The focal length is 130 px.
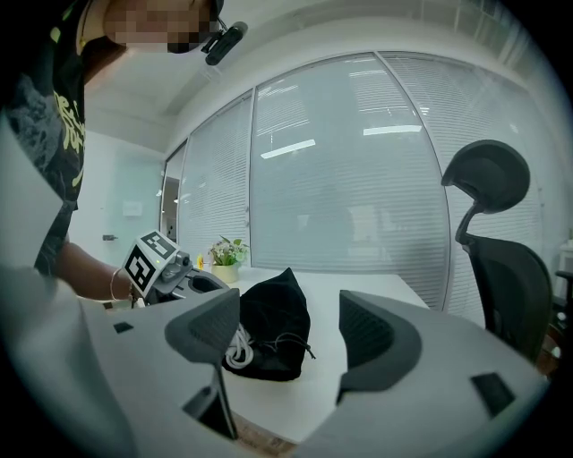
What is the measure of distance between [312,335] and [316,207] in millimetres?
560

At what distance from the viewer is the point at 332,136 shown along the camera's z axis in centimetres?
64.9

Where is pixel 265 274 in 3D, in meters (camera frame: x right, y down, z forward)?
(-0.117, 0.265, 0.669)

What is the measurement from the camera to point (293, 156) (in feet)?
2.45

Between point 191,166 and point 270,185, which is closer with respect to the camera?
point 270,185

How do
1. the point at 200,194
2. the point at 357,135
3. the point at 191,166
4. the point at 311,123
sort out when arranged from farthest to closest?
the point at 191,166 → the point at 200,194 → the point at 311,123 → the point at 357,135

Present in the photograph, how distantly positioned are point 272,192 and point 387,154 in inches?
25.88

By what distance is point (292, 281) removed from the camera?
37.9cm

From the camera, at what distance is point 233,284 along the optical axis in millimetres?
516

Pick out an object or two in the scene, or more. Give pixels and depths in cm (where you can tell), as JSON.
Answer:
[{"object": "cord", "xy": [235, 350]}, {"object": "bag", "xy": [277, 326], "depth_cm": 20.5}]

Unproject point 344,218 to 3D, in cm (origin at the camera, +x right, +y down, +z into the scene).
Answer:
(27.2, -2.3, 62.1)

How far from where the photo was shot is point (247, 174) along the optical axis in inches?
34.30

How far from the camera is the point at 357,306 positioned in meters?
0.07

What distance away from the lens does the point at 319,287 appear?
18.62 inches

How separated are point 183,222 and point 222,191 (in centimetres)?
72.3

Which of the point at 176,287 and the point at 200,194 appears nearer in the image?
the point at 176,287

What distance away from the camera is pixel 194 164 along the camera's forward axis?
48.94 inches

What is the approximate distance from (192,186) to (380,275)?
5.606 ft
